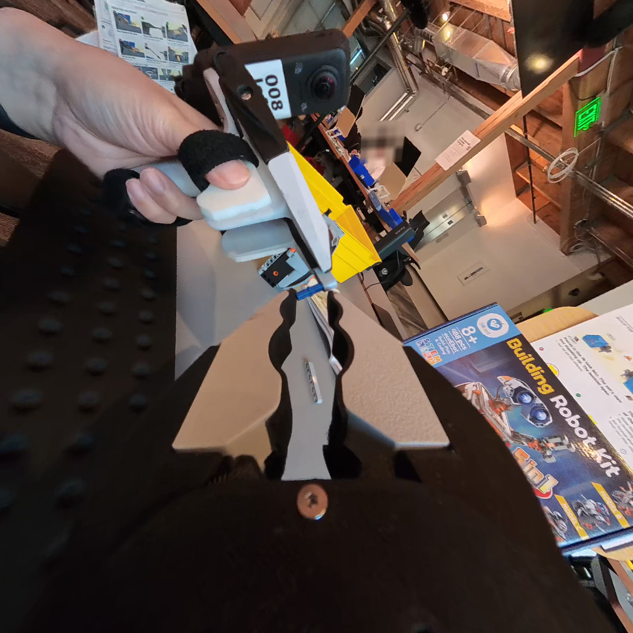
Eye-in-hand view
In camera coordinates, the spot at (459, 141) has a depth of 319 cm.
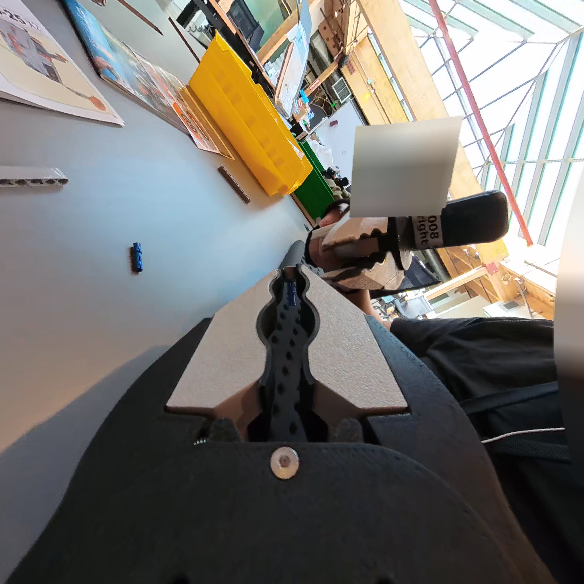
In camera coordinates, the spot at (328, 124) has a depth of 349 cm.
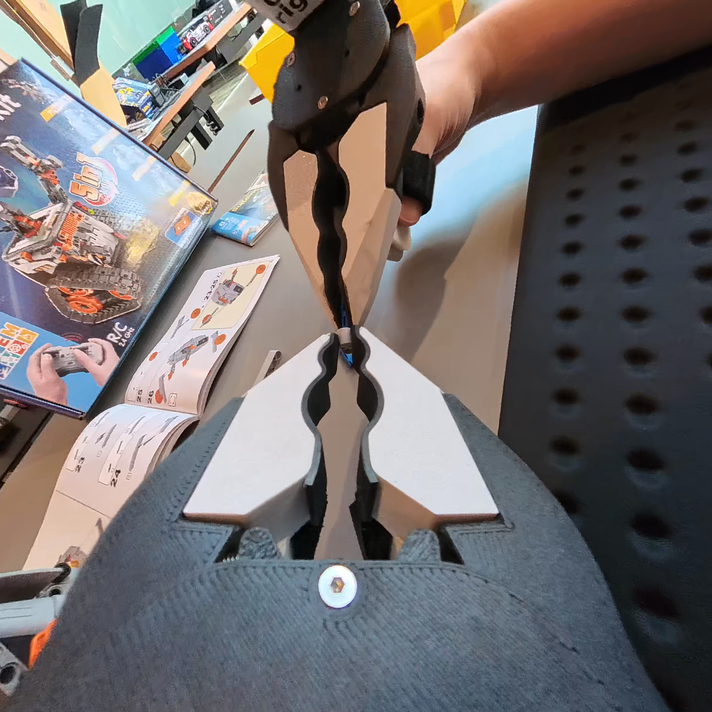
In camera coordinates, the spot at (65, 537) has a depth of 24 cm.
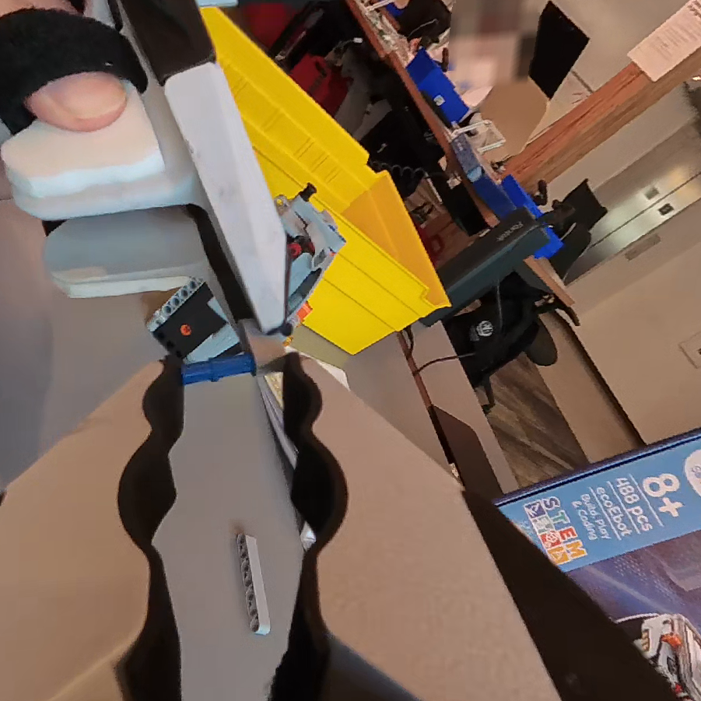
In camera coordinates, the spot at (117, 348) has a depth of 35 cm.
